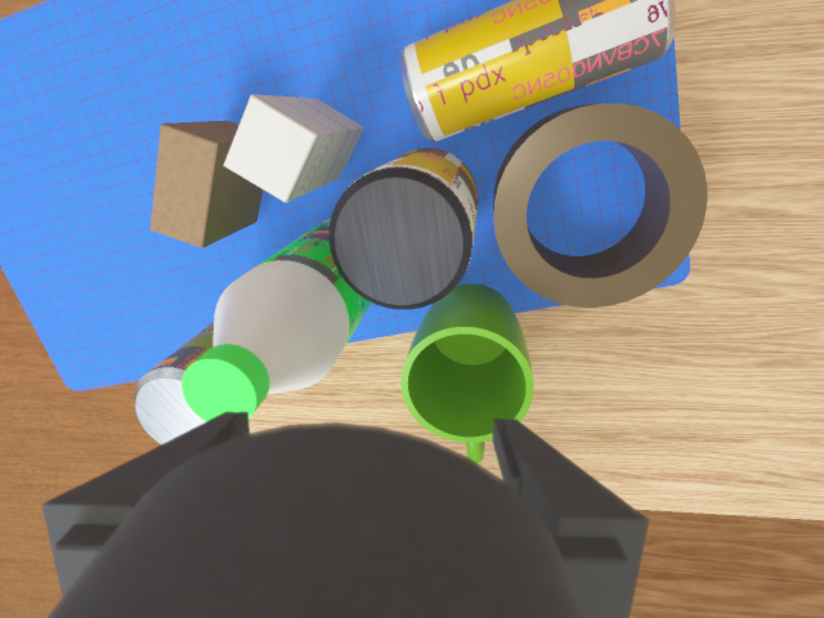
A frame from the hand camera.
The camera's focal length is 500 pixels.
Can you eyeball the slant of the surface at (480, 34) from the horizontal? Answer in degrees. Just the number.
36
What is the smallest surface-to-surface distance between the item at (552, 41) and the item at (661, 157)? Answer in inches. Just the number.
0.3
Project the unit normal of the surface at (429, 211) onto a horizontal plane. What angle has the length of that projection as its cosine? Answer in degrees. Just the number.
90
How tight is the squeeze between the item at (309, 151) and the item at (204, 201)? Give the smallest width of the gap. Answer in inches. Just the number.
0.6
